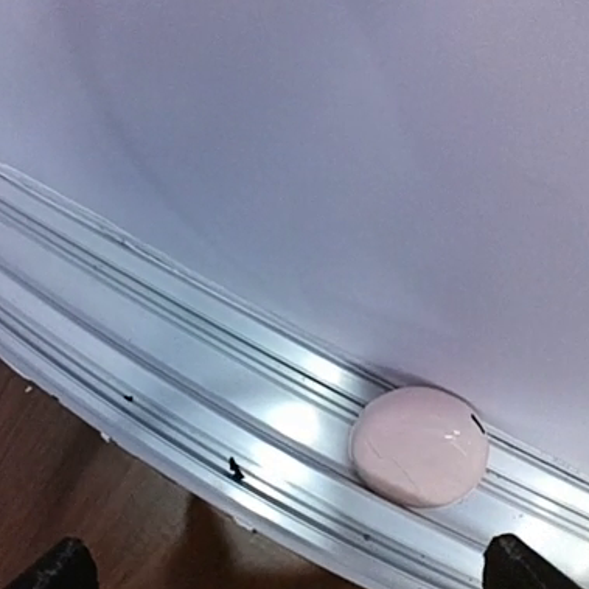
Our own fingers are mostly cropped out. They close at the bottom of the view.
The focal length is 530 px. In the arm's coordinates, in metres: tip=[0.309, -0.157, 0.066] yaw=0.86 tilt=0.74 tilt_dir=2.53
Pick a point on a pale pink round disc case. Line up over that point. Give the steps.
Pale pink round disc case: at (417, 439)
Going straight down, the gripper lands at: (309, 533)
Error right in the picture: about 0.034 m
Error up in the picture: about 0.028 m
Picture right, in the arm's axes = (cos(yaw), sin(yaw)) = (cos(0.86), sin(0.86)) = (0.652, 0.758)
Picture up, in the arm's axes = (-sin(yaw), cos(yaw)) = (-0.758, 0.652)
Move = error right * picture right + error up * picture up = 0.034 * (0.652, 0.758) + 0.028 * (-0.758, 0.652) = (0.001, 0.044) m
Goal = tip + move = (0.309, -0.157) + (0.001, 0.044) = (0.310, -0.113) m
Distance to move = sqrt(0.001^2 + 0.044^2) = 0.044 m
Lined up to begin with (within 0.02 m)? 0.044 >= 0.02, so no
